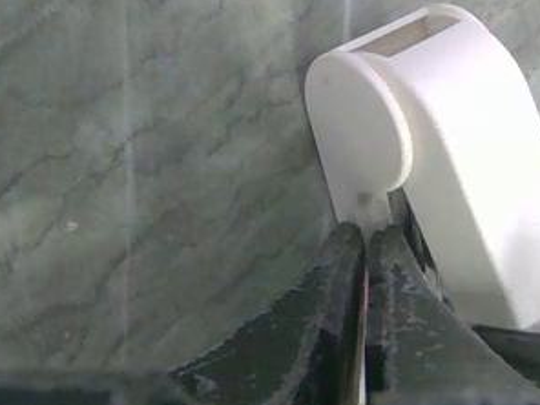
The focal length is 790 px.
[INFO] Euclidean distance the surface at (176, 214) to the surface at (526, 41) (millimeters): 91
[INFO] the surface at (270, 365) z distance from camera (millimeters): 84
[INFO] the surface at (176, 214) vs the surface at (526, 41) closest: surface at (176, 214)
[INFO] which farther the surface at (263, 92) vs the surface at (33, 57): surface at (263, 92)
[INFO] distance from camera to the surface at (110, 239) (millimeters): 130
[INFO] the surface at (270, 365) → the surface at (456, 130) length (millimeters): 55
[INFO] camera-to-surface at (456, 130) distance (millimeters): 121
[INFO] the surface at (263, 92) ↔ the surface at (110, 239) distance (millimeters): 35
